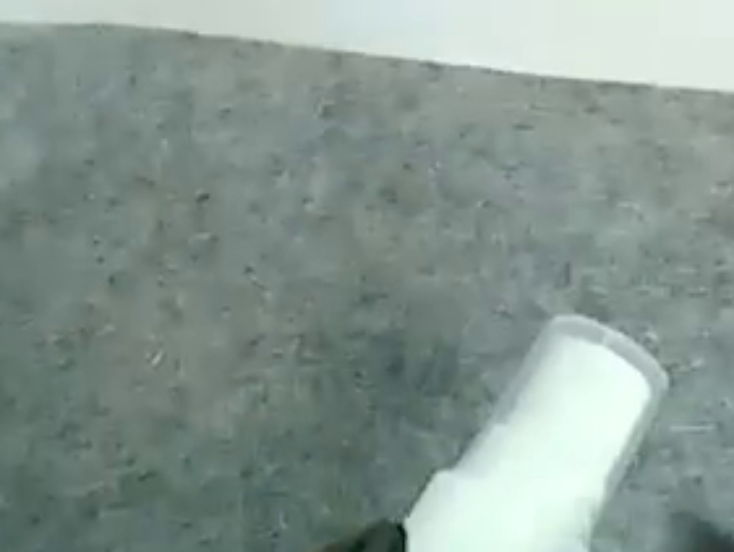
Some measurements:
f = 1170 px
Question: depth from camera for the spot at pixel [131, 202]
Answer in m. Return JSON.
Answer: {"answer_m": 0.232}

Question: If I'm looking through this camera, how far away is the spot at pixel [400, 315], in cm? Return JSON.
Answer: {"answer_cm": 21.4}

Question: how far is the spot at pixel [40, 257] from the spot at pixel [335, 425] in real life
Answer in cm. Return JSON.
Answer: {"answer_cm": 6.6}

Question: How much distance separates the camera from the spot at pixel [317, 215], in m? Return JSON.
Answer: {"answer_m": 0.228}

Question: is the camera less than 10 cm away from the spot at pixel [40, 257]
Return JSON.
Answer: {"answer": false}

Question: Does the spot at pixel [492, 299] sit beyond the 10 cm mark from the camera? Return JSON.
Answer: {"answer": true}

